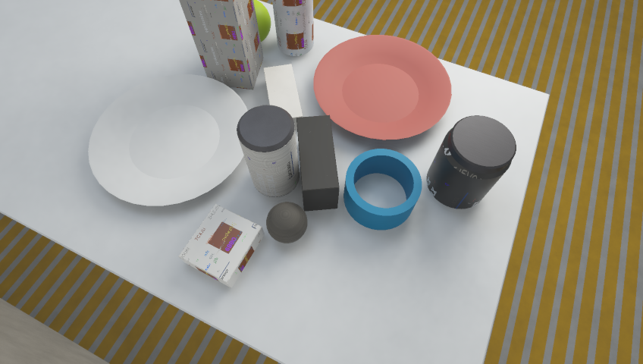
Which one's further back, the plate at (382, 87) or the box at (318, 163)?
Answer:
The plate
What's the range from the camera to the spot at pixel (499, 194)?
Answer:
0.525 m
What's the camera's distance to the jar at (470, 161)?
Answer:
0.423 m
